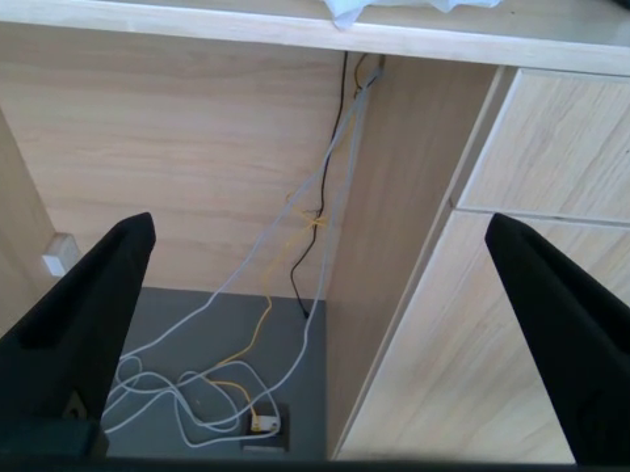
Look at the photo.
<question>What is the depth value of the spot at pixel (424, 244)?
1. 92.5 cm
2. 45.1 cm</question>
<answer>2. 45.1 cm</answer>
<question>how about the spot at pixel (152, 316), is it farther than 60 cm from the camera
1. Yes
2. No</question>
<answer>1. Yes</answer>
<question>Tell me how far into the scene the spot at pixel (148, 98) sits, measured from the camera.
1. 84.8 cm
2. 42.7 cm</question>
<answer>1. 84.8 cm</answer>
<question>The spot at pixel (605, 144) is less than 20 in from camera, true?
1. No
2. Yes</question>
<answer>2. Yes</answer>
